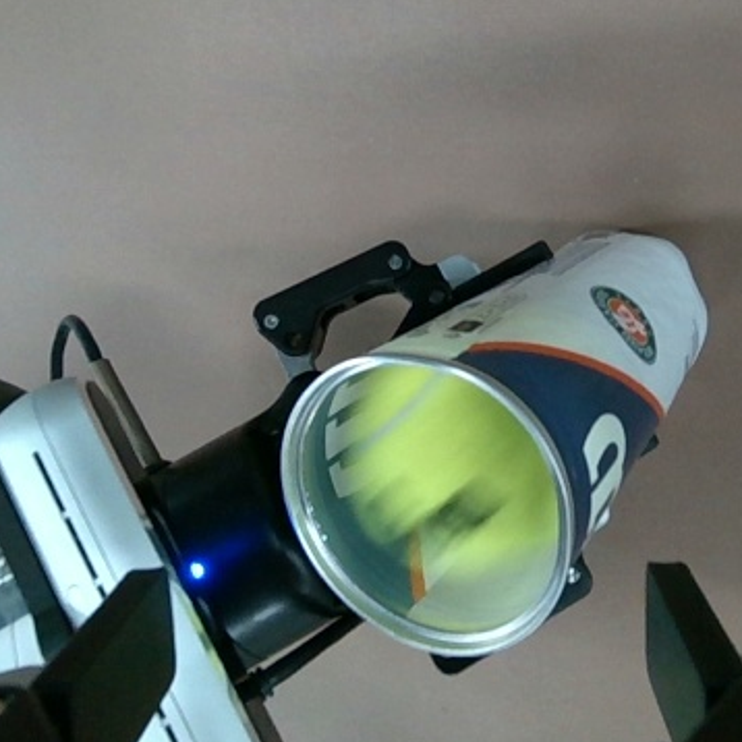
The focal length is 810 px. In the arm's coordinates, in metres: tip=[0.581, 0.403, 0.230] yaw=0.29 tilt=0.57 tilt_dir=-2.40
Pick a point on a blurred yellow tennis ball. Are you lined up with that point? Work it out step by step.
Blurred yellow tennis ball: pixel (417, 490)
Spot straight below the gripper: (515, 462)
Error right in the image ~ -0.024 m
Error up in the image ~ -0.011 m
Image right, in the arm's axes = (cos(yaw), sin(yaw)) = (cos(0.29), sin(0.29)) = (0.958, 0.286)
Image up, in the arm's axes = (-sin(yaw), cos(yaw)) = (-0.286, 0.958)
Move = error right * image right + error up * image up = -0.024 * (0.958, 0.286) + (-0.011) * (-0.286, 0.958) = (-0.020, -0.017) m
New position = tip + move = (0.581, 0.403) + (-0.020, -0.017) = (0.561, 0.386) m
Distance to move = sqrt((-0.020)**2 + (-0.017)**2) = 0.026 m
Lined up (within 0.02 m)? 0.026 >= 0.02, so no
